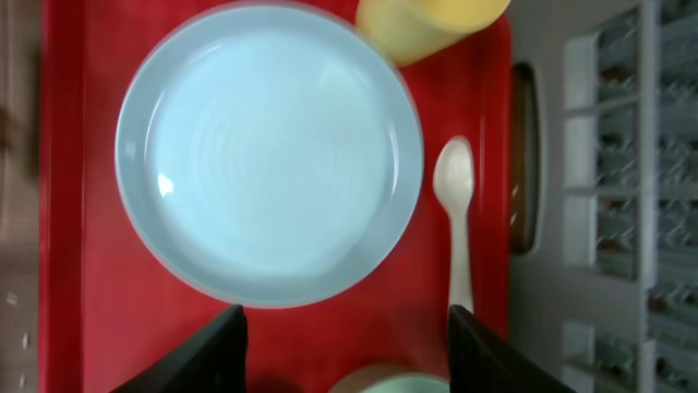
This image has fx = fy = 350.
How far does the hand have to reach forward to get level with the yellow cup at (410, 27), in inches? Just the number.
5.5
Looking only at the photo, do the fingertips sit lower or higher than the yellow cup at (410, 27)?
lower
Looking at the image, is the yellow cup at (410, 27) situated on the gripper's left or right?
right
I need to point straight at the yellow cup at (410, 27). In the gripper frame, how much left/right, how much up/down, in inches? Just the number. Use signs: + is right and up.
[1.3, 2.8]
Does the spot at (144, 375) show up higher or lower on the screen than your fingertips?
lower
